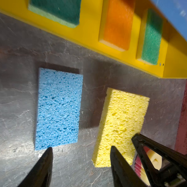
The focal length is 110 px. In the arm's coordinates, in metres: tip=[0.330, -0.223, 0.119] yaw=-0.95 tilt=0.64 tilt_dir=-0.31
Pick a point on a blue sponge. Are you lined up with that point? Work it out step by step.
Blue sponge: at (58, 109)
Going straight down, the gripper lands at: (51, 120)
Offset right in the picture ~ 0.013 m
Offset up in the picture ~ 0.015 m
Picture right, in the arm's axes = (cos(yaw), sin(yaw)) = (cos(-0.95), sin(-0.95)) = (0.582, -0.813)
Picture up, in the arm's axes = (-sin(yaw), cos(yaw)) = (0.813, 0.582)
Move = offset right * picture right + offset up * picture up = 0.013 * (0.582, -0.813) + 0.015 * (0.813, 0.582) = (0.020, -0.002) m
New position = tip + move = (0.330, -0.223) + (0.020, -0.002) = (0.350, -0.225) m
Distance to move = sqrt(0.020**2 + (-0.002)**2) = 0.02010 m
Lined up (within 0.02 m)? 0.02010 >= 0.02, so no
